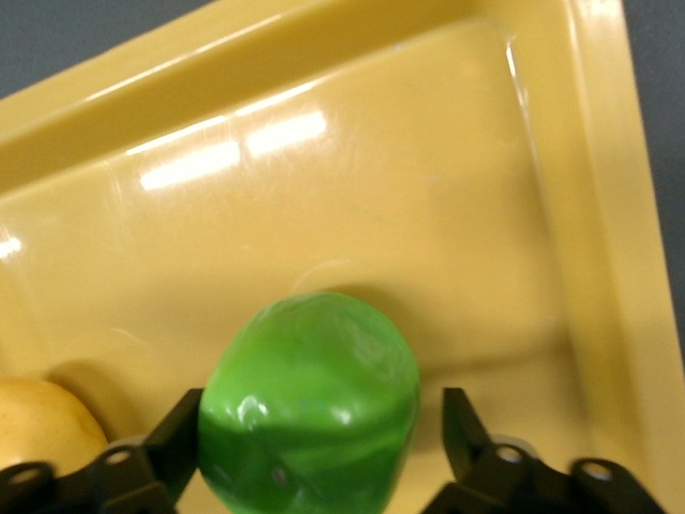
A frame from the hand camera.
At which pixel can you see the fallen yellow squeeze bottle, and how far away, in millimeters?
Can't see any fallen yellow squeeze bottle.
what's the real distance the point at (x=113, y=42) to the point at (x=109, y=180)
56 millimetres.
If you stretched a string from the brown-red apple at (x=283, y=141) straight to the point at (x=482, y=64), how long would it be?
Can't see any brown-red apple.
Locate the tray with one point.
(x=321, y=214)
